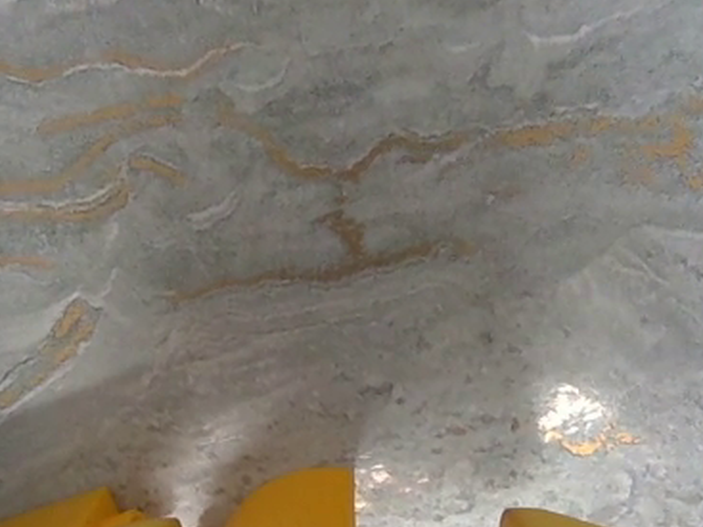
What's the camera depth reading for the spot at column 50, row 154 (inches)?
Answer: 4.5 inches
What's the as-the-crow-flies distance from the spot at column 50, row 154 to the spot at column 12, row 50 (inches)?
Answer: 0.6 inches
Along the viewing direction, how far away is the spot at column 121, row 142 (inches)?
Answer: 4.5 inches
